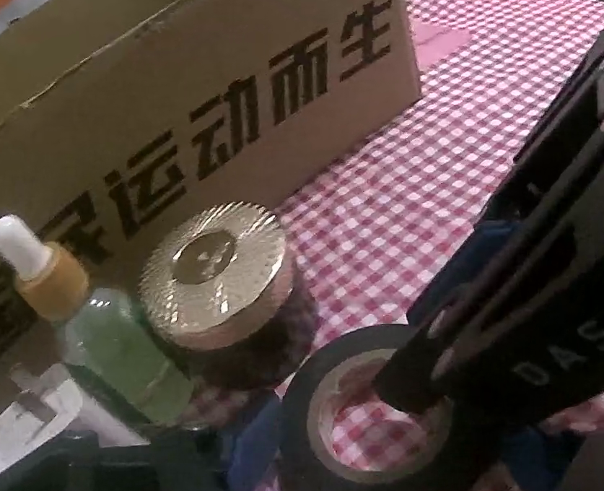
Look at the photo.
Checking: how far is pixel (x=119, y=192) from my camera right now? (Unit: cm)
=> 20.0
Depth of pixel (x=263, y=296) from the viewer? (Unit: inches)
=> 6.7
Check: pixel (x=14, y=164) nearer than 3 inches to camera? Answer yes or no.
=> No.
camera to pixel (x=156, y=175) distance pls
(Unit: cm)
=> 20.7
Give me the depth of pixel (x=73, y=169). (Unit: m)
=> 0.184
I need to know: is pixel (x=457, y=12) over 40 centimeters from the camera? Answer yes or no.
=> No.
